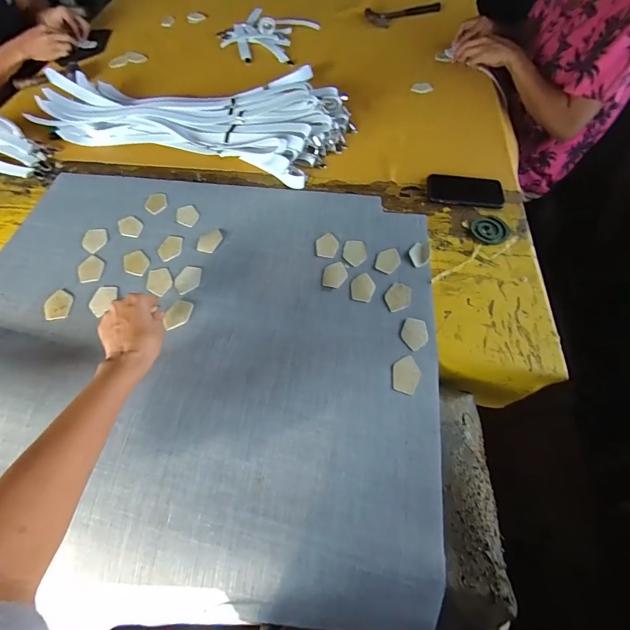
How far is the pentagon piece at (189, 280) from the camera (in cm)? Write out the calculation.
Opposite edges: (187, 266), (187, 293)
Physical size ≈ 4.5 cm
Apparent size = 293 - 266 = 27 px
Focal length ≈ 350 px
Depth = focal length × physical size / apparent size = 350 × 4.5 / 27 = 58.3 cm
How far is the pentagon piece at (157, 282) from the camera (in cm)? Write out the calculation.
Opposite edges: (160, 268), (160, 297)
Physical size ≈ 4.8 cm
Apparent size = 297 - 268 = 29 px
Depth = focal length × physical size / apparent size = 350 × 4.8 / 29 = 57.9 cm
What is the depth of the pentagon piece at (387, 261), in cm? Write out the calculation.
Opposite edges: (374, 261), (401, 261)
Physical size ≈ 4.5 cm
Apparent size = 401 - 374 = 27 px
Depth = focal length × physical size / apparent size = 350 × 4.5 / 27 = 58.3 cm
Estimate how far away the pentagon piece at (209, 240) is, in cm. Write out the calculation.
Opposite edges: (197, 241), (222, 241)
Physical size ≈ 4.3 cm
Apparent size = 222 - 197 = 25 px
Depth = focal length × physical size / apparent size = 350 × 4.3 / 25 = 60.2 cm
